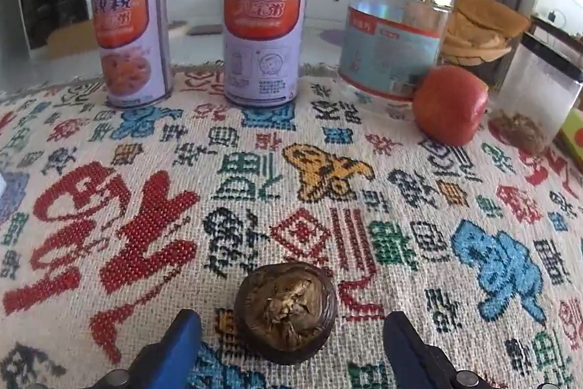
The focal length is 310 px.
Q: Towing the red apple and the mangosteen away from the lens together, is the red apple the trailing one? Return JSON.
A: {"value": "no"}
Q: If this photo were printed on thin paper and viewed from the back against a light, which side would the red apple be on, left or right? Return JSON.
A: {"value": "left"}
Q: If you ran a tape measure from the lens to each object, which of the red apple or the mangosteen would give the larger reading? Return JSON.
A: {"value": "the red apple"}
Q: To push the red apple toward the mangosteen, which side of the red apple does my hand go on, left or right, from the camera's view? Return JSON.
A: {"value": "right"}
